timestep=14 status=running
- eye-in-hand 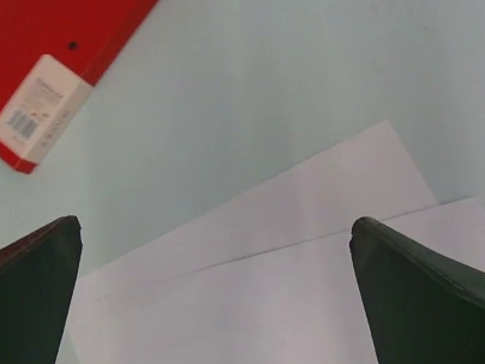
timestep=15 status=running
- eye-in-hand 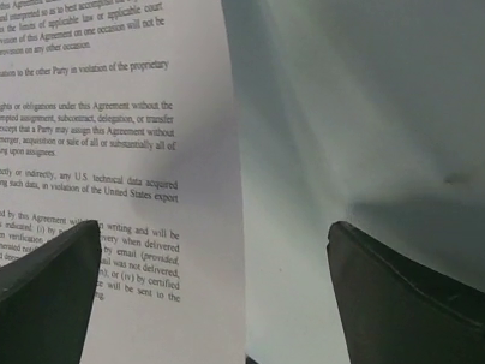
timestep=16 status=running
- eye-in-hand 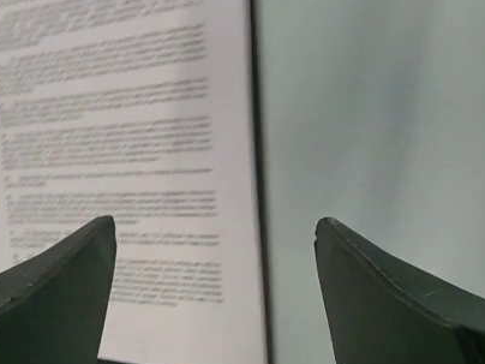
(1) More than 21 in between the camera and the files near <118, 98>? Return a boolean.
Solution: false
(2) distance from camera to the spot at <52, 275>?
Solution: The camera is 3.7 in from the spot at <52, 275>.
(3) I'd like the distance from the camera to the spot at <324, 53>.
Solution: Roughly 9.7 in from the viewpoint.
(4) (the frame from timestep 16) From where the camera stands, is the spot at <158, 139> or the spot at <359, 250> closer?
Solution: Closer: the spot at <359, 250>
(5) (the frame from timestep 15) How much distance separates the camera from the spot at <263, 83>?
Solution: It's roughly 6.1 in from the lens.
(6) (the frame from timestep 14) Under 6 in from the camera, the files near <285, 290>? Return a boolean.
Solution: false
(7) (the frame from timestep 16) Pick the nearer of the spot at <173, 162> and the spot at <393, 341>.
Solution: The spot at <393, 341>, I think.
